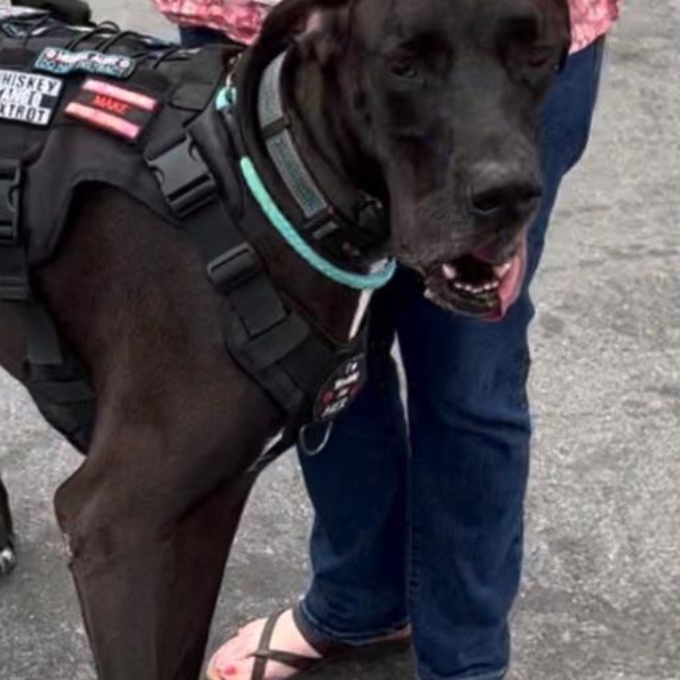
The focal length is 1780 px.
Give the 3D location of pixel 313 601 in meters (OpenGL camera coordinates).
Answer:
(-0.05, -0.48, -3.26)

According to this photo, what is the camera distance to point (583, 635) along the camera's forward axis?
341 centimetres

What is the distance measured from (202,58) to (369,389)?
0.69 metres

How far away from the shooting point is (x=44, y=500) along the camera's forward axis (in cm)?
372

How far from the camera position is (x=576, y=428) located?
159 inches

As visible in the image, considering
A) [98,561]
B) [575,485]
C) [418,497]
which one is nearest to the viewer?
[98,561]

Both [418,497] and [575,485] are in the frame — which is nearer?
[418,497]

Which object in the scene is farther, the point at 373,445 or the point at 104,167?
the point at 373,445

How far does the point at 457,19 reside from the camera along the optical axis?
2.14 meters

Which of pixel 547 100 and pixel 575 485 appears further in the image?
pixel 575 485

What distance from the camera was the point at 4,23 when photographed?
2747 mm

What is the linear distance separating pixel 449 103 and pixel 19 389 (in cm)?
216

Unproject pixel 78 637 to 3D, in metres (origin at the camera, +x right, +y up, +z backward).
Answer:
(-0.50, -0.57, -3.34)

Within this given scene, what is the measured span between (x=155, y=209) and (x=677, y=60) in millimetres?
3722

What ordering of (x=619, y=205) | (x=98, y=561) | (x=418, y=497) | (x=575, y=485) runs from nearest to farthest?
1. (x=98, y=561)
2. (x=418, y=497)
3. (x=575, y=485)
4. (x=619, y=205)

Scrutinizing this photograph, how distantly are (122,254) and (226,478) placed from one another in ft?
1.14

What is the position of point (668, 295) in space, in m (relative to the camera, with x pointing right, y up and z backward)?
(0.83, 0.11, -4.58)

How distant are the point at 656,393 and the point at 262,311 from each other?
1.99 meters

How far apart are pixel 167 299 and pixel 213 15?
46cm

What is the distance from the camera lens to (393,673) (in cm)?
334

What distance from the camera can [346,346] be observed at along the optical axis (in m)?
2.46

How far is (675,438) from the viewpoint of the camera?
402 centimetres

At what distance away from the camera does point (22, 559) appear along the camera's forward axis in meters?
3.52
